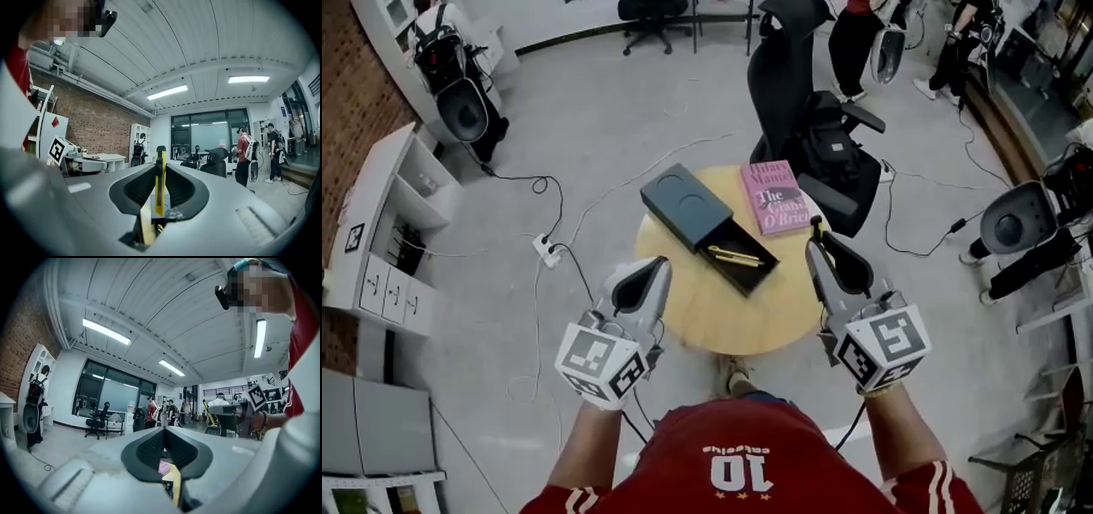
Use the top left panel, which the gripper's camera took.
Q: What is the distance between the camera and the spot at pixel (205, 71)? Use a full sentence.
A: Judging by eye, the spot at pixel (205, 71) is 1.43 m from the camera.
Q: How far is the spot at pixel (201, 123) located from the spot at pixel (110, 150)? Use a full sentence.
A: The distance from the spot at pixel (201, 123) to the spot at pixel (110, 150) is 3.76 m.
Q: Need depth of the spot at pixel (122, 137) from the camera. Use a full sentence.
A: The scene depth at the spot at pixel (122, 137) is 2.61 m.
